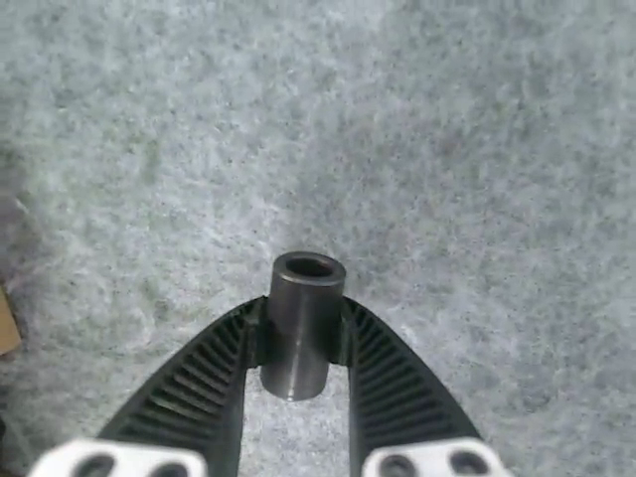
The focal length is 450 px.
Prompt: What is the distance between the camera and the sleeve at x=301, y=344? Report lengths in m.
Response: 0.115m

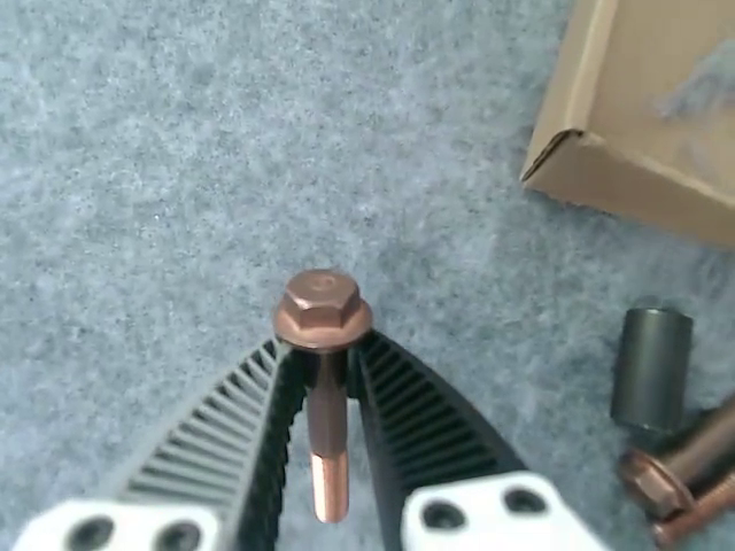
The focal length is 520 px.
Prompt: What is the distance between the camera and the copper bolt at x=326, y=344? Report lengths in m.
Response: 0.112m

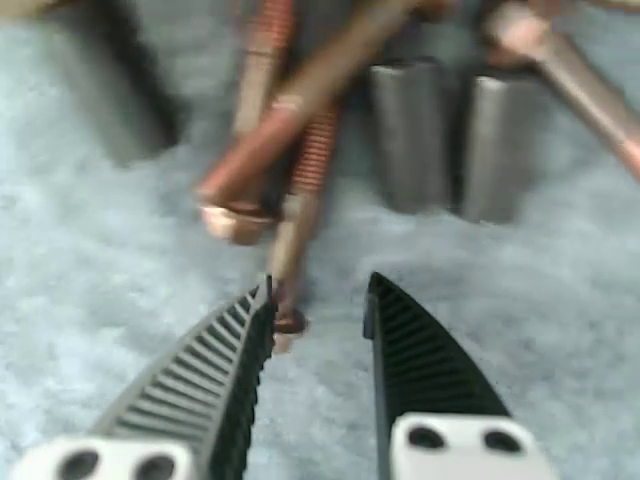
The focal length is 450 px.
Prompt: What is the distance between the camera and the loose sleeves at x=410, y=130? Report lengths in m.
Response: 0.103m

